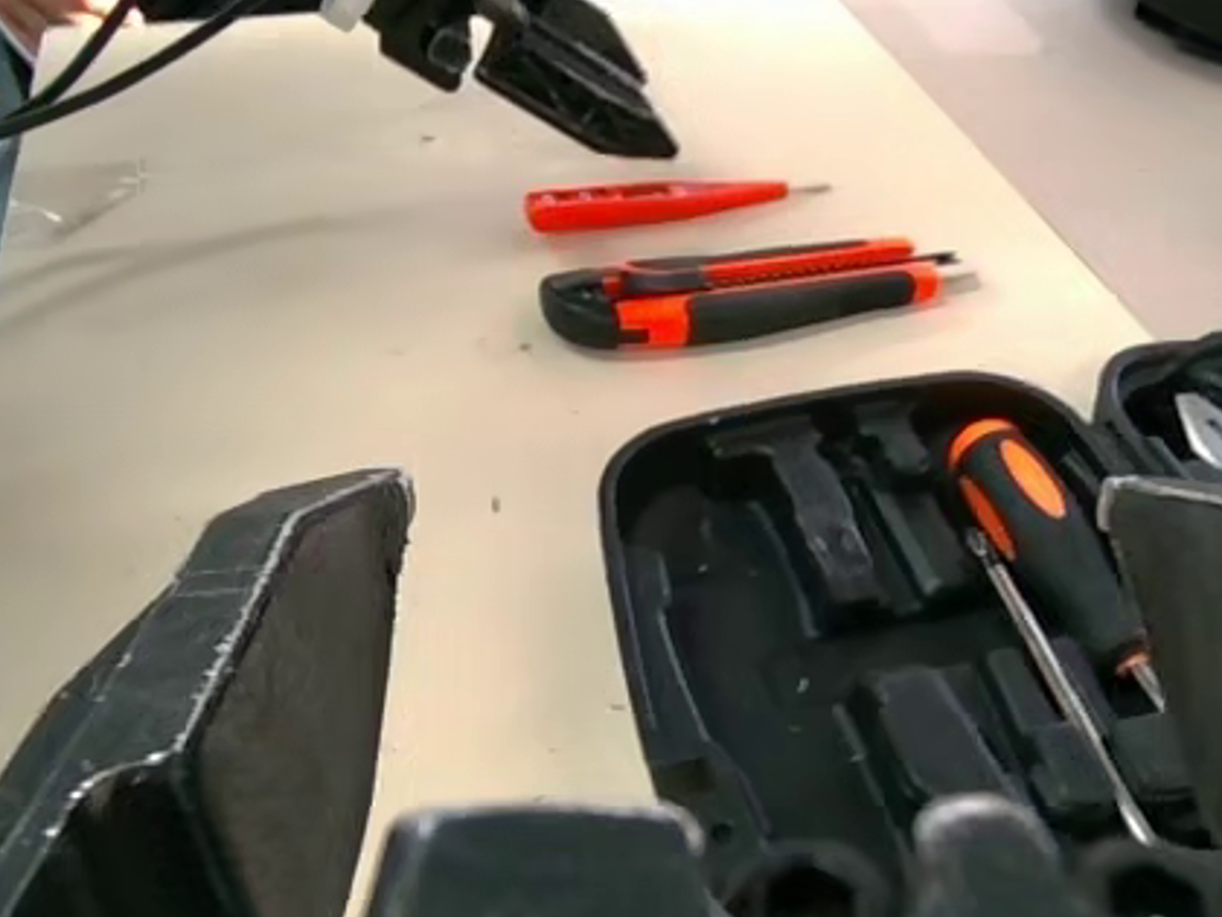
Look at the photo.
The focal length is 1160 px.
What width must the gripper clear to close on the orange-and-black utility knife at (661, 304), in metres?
0.028 m
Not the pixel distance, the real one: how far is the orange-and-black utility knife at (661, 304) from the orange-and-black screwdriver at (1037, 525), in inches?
5.6 in
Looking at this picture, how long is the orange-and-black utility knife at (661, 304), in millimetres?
144 mm
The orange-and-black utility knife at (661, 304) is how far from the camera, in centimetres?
37.0 cm
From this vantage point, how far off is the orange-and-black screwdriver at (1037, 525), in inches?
11.5 in
